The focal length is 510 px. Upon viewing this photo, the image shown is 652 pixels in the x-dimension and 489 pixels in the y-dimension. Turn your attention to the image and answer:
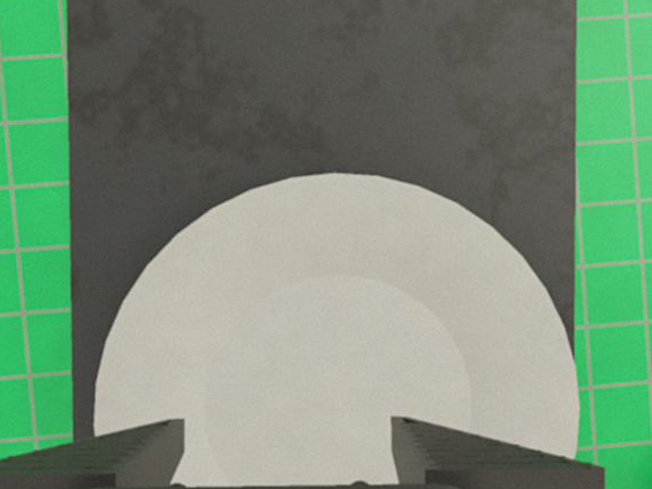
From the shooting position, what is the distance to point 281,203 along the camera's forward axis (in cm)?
25.2

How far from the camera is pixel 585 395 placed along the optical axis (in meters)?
0.28

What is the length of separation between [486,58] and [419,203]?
87mm

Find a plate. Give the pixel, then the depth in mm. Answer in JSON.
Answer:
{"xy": [335, 336], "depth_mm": 265}

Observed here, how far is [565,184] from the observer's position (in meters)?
0.27

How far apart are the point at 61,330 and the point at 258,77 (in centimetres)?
16.6

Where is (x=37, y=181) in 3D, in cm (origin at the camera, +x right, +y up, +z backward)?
(-14.8, 3.3, -26.3)

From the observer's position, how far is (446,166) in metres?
0.27

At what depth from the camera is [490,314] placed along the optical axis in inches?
10.24

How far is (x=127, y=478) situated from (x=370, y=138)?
0.20 meters

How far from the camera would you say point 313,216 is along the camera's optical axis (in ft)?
0.83

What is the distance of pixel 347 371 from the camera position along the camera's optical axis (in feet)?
0.87

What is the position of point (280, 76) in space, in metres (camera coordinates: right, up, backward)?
(-0.024, 0.087, -0.263)

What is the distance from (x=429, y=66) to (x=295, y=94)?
0.07 metres

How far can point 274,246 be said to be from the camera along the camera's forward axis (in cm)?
25.6
